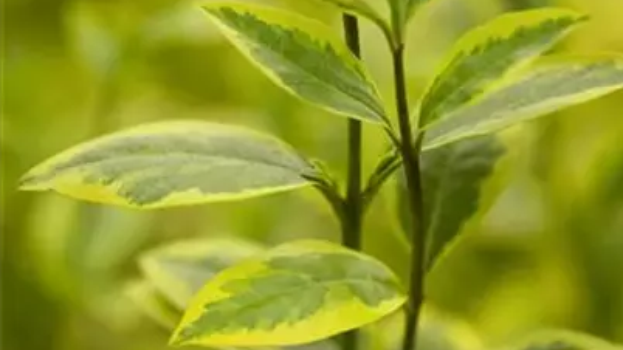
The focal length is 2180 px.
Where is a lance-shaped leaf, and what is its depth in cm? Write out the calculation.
Position in the image: (172, 168)
Edges: (24, 177), (306, 161)
Size in the image = √((306 - 24)² + (177 - 161)²) = 282 px
Actual size ≈ 4.9 cm
Distance = focal length · actual size / size in the image = 2180 · 4.9 / 282 = 37.9 cm
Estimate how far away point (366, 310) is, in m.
0.373
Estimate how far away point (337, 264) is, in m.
0.382
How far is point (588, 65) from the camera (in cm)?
38.9
